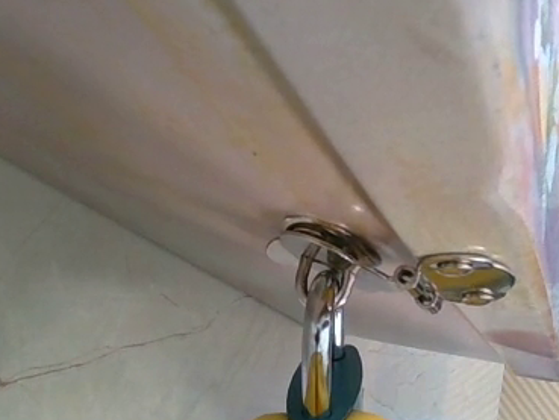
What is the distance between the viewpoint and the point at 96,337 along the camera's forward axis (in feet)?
0.417

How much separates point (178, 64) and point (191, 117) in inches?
0.44

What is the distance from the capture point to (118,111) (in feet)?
0.264

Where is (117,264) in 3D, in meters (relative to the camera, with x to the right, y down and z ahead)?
(-0.035, 0.012, 0.131)

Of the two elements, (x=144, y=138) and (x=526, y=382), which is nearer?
(x=144, y=138)

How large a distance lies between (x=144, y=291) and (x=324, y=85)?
0.089 meters

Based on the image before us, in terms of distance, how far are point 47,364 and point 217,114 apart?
2.77 inches

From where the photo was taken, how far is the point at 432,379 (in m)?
0.357

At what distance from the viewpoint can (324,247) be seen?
9.3 cm

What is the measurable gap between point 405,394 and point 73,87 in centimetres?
27.8

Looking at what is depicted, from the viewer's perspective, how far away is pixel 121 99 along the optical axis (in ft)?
0.253

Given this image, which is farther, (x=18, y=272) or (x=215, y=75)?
(x=18, y=272)

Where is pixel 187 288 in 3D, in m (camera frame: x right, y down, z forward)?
(-0.023, 0.020, 0.151)

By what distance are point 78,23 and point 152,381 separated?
9.9cm

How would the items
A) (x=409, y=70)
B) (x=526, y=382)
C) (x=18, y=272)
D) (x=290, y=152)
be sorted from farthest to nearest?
(x=526, y=382), (x=18, y=272), (x=290, y=152), (x=409, y=70)

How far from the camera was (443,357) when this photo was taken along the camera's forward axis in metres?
0.375

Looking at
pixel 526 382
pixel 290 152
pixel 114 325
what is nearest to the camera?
pixel 290 152

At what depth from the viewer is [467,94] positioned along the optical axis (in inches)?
2.34

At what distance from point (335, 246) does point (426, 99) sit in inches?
1.45

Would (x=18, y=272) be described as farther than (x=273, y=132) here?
Yes

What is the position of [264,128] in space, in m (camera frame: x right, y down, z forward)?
(-0.002, -0.010, 0.074)

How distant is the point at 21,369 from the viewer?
112mm

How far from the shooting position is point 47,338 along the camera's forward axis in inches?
4.59
